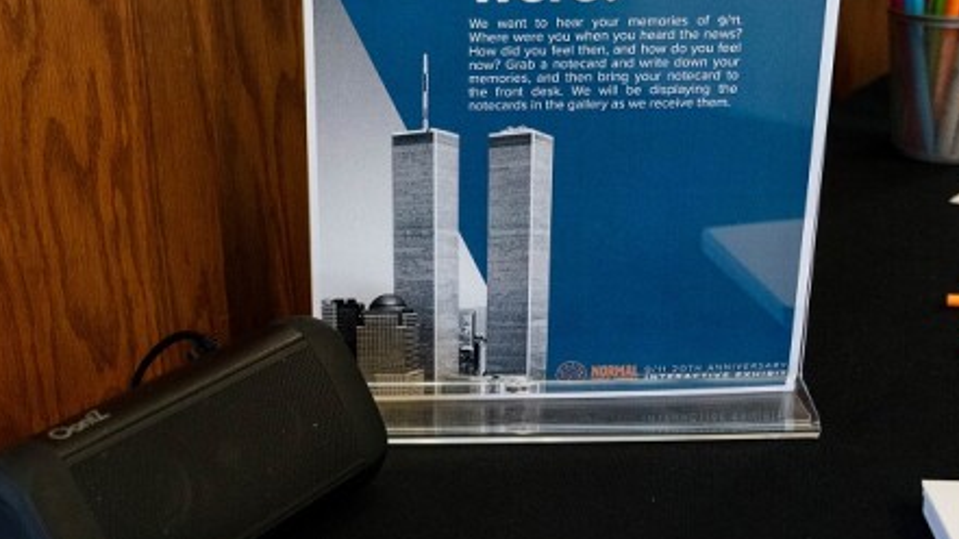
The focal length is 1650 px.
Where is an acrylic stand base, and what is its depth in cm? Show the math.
Location: (599, 414)
Edges: (385, 418), (816, 414)
Size in pixels = sqrt((816 - 385)**2 + (418 - 414)**2) = 431 px
Physical size ~ 18.1 cm
Depth = focal length * physical size / size in pixels = 1650 * 18.1 / 431 = 69.3 cm
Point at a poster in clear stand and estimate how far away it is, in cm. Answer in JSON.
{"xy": [573, 72], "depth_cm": 67.2}
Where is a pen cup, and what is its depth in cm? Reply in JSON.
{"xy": [949, 83], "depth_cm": 103.4}
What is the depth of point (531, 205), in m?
0.68
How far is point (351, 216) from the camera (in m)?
0.68
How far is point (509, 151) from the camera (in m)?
0.68
